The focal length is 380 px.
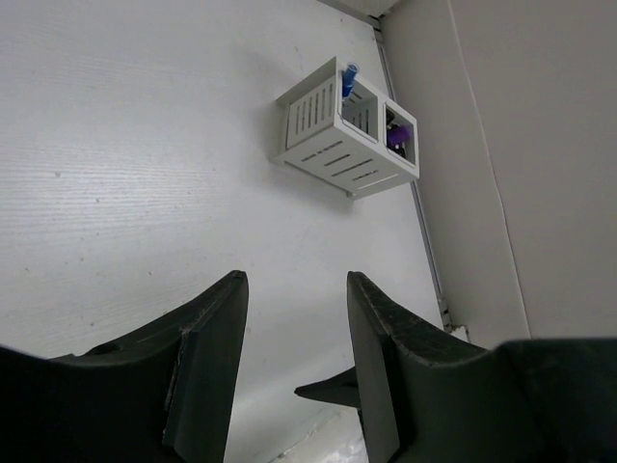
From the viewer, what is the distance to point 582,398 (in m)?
0.031

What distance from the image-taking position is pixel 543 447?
1.19 inches

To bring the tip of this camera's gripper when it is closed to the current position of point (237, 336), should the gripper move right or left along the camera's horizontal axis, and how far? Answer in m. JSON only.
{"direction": "left", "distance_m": 0.019}

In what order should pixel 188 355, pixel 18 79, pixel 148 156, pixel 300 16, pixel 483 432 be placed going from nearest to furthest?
1. pixel 483 432
2. pixel 188 355
3. pixel 18 79
4. pixel 148 156
5. pixel 300 16

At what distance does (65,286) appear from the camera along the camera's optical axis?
1.132 ft

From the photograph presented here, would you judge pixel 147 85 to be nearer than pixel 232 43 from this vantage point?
Yes

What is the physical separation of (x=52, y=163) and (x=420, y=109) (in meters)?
0.723

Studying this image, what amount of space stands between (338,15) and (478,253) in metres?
0.560

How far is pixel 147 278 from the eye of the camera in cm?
39.7

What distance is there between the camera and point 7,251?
0.321m

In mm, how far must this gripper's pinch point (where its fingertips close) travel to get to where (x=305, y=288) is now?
400

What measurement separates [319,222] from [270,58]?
0.265m

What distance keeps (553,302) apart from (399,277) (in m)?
0.300

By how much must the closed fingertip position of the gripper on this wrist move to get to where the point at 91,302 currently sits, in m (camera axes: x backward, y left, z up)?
(-0.208, 0.205, -0.046)

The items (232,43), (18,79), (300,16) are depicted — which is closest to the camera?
(18,79)

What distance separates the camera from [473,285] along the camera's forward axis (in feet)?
2.672

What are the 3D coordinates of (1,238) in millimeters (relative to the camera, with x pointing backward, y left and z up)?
(-320, 266, -2)

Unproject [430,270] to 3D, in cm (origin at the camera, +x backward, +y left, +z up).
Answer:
(-80.6, -25.5, -7.2)

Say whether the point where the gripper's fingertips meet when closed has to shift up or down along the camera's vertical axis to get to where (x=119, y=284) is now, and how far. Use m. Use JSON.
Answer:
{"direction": "down", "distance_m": 0.031}

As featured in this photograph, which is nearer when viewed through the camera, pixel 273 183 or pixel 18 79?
pixel 18 79

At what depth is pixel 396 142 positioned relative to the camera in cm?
57.5

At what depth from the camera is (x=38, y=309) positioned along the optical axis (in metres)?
0.328

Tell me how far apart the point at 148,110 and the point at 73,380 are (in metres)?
0.449

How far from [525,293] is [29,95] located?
0.835 m

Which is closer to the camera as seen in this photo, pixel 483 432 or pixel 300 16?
pixel 483 432

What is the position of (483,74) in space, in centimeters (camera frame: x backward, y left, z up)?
(-74.2, -34.2, 32.2)

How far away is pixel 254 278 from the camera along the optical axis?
0.489 m
